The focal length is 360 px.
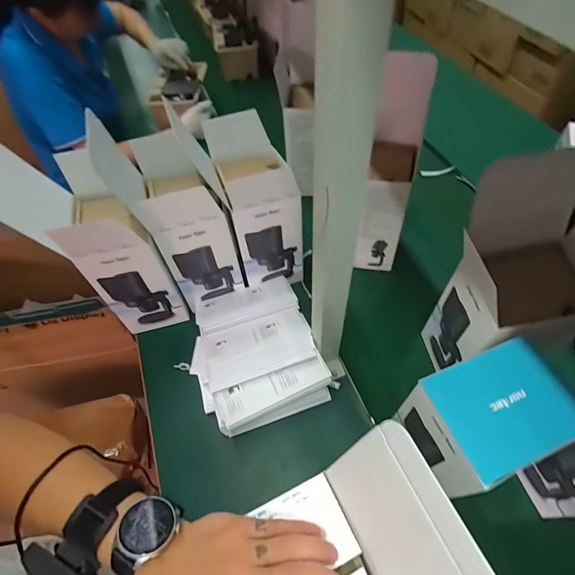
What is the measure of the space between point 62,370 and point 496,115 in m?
1.561

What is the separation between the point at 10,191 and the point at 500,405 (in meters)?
0.734

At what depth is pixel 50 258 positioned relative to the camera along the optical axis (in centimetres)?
120.6

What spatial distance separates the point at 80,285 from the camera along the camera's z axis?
4.368 feet

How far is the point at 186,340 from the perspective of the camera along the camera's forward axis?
2.276ft

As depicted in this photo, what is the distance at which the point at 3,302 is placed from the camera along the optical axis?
130.3cm

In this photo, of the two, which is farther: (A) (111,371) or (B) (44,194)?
(A) (111,371)

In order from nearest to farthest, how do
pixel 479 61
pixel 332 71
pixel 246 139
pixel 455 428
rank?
pixel 332 71, pixel 455 428, pixel 246 139, pixel 479 61

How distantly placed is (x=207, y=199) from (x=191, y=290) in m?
0.217

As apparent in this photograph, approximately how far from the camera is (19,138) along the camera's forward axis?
3.716 feet

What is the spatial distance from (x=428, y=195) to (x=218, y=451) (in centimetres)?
81.5

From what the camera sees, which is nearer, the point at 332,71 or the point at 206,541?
the point at 332,71

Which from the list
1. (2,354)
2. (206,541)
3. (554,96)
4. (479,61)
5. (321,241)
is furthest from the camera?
(479,61)

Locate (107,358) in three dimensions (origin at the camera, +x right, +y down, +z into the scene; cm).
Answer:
(-55.4, 21.9, 111.2)

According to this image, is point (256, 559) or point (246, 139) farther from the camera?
point (246, 139)

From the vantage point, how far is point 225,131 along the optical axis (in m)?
0.591

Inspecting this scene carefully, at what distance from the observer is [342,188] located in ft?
1.208

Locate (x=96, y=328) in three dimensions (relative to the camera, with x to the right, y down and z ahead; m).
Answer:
(-0.551, 0.118, 1.045)

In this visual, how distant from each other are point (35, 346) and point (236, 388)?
30.10 inches

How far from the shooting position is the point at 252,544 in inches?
11.62

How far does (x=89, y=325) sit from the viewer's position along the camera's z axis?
1.029 metres

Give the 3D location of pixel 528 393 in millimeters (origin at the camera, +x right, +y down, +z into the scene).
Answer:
(259, 114, 389)

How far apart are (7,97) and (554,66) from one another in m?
1.904
